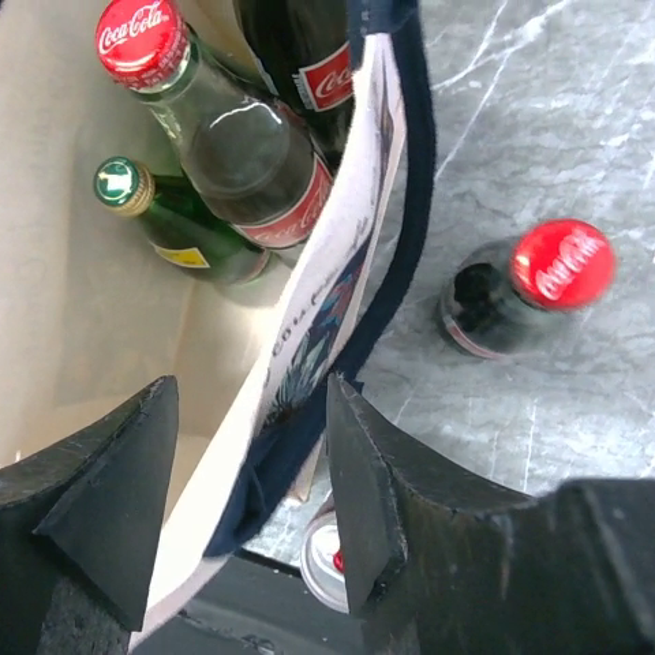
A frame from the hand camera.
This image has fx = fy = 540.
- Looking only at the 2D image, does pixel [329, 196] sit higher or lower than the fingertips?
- Higher
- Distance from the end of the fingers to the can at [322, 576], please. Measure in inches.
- 6.9 in
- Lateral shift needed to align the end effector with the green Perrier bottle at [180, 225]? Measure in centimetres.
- Left 4.6 cm
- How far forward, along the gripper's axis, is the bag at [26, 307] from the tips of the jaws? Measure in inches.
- 4.1 in
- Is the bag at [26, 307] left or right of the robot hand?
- Left
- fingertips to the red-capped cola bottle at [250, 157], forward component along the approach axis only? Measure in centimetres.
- 10.9 cm
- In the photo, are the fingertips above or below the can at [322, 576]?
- Above
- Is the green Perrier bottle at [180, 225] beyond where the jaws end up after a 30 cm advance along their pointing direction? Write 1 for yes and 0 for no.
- 0
